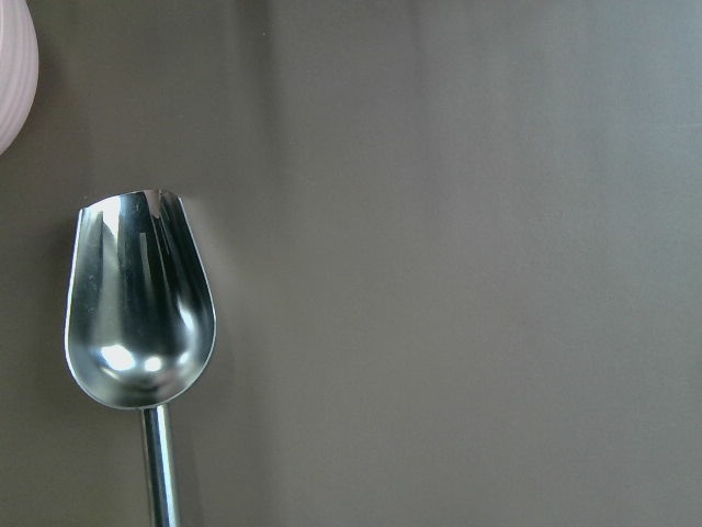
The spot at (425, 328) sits 37 centimetres from the camera.
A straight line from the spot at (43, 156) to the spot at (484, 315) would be 34 centimetres long.
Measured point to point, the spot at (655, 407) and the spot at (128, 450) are 39 centimetres apart.
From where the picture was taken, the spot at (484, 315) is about 37 centimetres away.
